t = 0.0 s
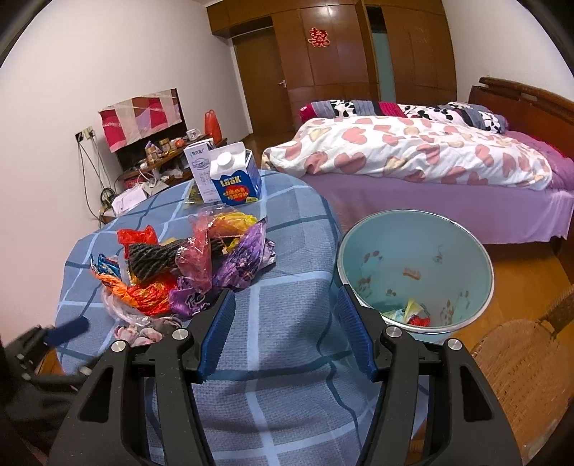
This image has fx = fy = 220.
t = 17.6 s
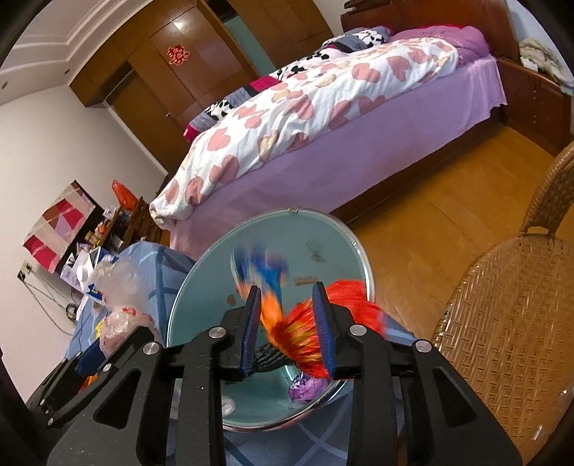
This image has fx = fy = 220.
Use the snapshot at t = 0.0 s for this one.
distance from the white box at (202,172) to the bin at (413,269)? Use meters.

0.456

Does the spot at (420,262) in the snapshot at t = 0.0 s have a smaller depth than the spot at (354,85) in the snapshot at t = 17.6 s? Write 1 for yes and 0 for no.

1

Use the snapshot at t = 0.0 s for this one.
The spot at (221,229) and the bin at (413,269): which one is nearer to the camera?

spot at (221,229)

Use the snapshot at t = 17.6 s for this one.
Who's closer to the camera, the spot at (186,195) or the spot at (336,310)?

spot at (336,310)

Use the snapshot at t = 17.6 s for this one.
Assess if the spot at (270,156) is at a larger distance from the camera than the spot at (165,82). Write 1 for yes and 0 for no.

0

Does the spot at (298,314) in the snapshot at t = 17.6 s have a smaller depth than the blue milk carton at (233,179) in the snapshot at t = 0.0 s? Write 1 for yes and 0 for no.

1

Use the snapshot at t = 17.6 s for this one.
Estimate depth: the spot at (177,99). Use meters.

2.468

